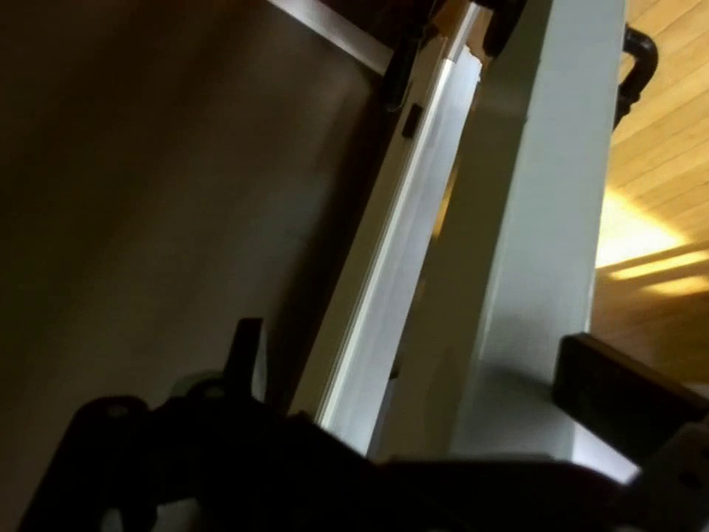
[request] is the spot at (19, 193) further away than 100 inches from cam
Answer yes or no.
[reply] no
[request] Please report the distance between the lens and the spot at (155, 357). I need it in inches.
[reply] Close to 43.6 inches.
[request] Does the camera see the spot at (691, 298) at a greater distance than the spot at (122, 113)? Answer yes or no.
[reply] yes
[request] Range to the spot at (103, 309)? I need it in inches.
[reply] That's 42.5 inches.
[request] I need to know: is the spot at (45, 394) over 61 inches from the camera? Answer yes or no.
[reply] no
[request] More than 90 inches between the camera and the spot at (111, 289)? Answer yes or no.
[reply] no
